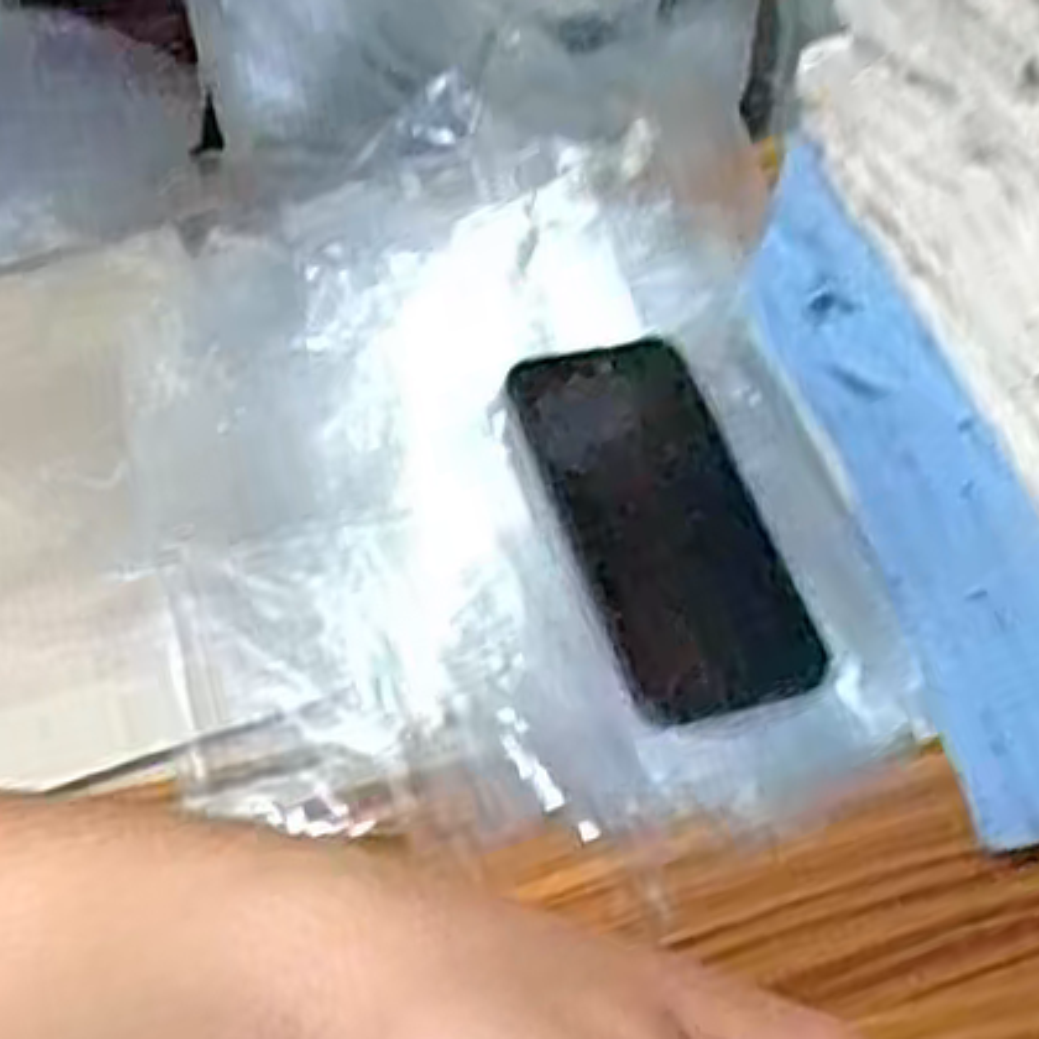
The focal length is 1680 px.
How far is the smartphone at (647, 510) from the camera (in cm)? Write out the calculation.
Edges: (592, 348), (747, 710)
Actual span parallel to the image plane ≈ 15.7 cm
Span in the image = sqrt((747 - 592)^2 + (710 - 348)^2) = 394 px
Distance from the camera = focal length * actual span / span in the image = 1680 * 15.7 / 394 = 66.9 cm
